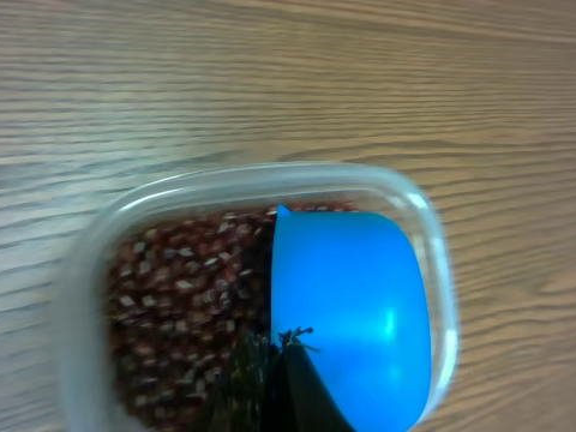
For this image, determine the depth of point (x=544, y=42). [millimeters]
341 millimeters
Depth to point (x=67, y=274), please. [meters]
0.181 meters
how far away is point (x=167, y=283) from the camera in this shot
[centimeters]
15.4 centimeters
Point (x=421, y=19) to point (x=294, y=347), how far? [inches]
11.1 inches
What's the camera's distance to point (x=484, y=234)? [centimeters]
29.2 centimeters
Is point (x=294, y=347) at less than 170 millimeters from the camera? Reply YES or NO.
YES
